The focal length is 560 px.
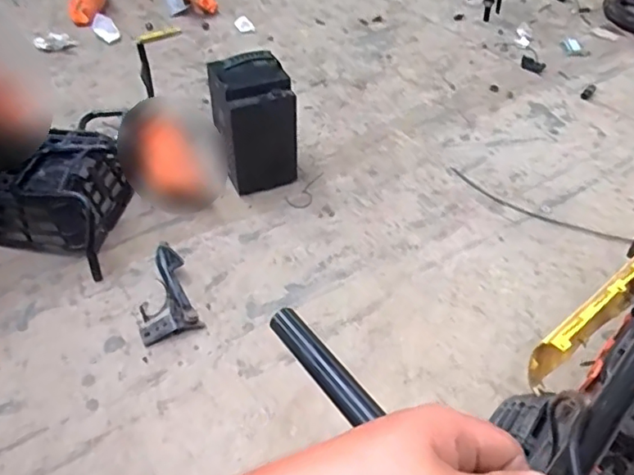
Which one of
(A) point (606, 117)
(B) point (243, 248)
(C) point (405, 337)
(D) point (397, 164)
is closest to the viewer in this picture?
(C) point (405, 337)

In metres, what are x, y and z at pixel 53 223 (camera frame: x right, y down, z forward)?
(-0.534, -0.029, 1.141)

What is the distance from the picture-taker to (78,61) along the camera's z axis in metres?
1.811

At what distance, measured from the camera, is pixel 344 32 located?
2099mm

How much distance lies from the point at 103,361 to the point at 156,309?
0.474ft

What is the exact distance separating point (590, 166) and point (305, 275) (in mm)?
892

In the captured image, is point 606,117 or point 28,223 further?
point 606,117

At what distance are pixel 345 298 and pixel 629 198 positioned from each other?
2.761 feet

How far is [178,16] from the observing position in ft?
6.975

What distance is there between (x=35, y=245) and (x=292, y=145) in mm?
608

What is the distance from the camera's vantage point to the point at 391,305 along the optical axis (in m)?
1.176

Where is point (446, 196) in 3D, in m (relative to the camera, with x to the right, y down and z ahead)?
(0.323, -0.101, 1.401)

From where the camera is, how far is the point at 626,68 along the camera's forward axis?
77.94 inches

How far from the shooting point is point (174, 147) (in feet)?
5.275

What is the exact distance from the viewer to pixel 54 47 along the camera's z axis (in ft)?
6.049

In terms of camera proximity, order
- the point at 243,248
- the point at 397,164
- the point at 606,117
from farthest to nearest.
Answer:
the point at 606,117
the point at 397,164
the point at 243,248

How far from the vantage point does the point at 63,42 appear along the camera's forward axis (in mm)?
1859

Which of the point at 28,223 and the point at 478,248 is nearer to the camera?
the point at 28,223

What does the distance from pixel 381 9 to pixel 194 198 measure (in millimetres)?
1098

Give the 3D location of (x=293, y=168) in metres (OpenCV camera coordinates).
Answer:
(-0.057, -0.170, 1.385)

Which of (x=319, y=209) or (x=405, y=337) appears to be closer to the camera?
(x=405, y=337)

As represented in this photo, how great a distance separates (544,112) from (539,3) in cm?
86.4

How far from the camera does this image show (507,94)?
1805 mm
